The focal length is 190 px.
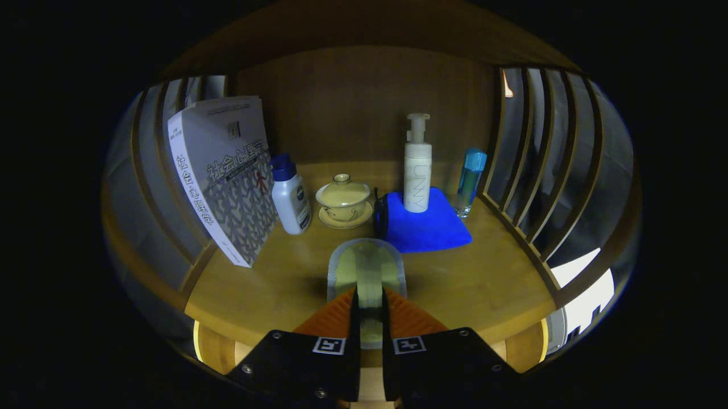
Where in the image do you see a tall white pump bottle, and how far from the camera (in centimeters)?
(417, 167), 26.4 centimeters

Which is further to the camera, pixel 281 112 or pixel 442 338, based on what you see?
pixel 281 112

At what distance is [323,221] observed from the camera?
28.7 cm

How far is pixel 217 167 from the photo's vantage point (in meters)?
0.153

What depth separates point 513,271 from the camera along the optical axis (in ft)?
0.645

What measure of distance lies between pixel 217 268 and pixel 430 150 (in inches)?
15.37

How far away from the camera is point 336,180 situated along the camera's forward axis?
26.8cm

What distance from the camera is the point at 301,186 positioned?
262mm

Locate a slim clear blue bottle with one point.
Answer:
(470, 182)

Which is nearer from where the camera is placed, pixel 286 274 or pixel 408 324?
pixel 408 324

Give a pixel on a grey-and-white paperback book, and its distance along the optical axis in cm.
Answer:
(224,176), 16.8 cm

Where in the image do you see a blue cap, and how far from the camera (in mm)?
[284, 168], 219 mm

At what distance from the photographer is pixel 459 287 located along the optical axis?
191 mm

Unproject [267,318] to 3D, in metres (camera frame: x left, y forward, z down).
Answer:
(0.116, 0.156, 0.140)

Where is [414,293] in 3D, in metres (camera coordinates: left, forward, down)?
(-0.052, 0.191, 0.108)

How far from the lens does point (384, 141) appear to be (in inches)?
12.38

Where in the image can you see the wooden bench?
[489,284]

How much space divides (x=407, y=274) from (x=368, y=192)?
14.5 cm

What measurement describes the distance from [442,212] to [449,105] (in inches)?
8.93

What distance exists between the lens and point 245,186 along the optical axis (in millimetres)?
212

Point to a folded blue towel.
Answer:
[426,224]

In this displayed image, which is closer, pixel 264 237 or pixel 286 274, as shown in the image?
pixel 286 274

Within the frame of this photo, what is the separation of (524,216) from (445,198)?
6.25 inches
